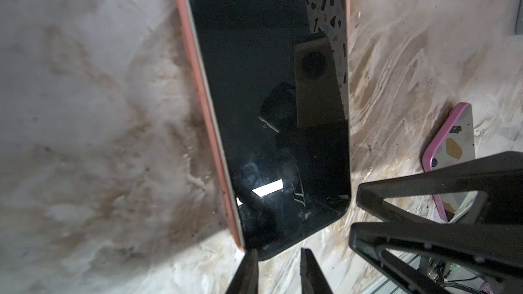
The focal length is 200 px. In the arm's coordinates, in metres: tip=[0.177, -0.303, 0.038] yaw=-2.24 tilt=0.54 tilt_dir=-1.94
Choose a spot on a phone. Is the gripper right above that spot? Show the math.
Phone: at (263, 8)
Going straight down, the gripper lands at: (264, 242)
Gap right in the image ≈ 0.006 m
Gap up in the image ≈ 0.102 m
Image right, in the arm's axes = (cos(yaw), sin(yaw)) = (cos(-2.24), sin(-2.24)) = (-0.620, -0.784)
Image up, in the arm's axes = (-sin(yaw), cos(yaw)) = (0.784, -0.620)
Move = gap right × image right + gap up × image up = 0.006 × (-0.620, -0.784) + 0.102 × (0.784, -0.620) = (0.076, -0.068) m
Target = tip + move = (0.177, -0.303) + (0.076, -0.068) = (0.253, -0.371) m
Distance to move = √(0.076² + (-0.068)²) = 0.102 m
Lined up (within 0.02 m)? 0.102 ≥ 0.02, so no
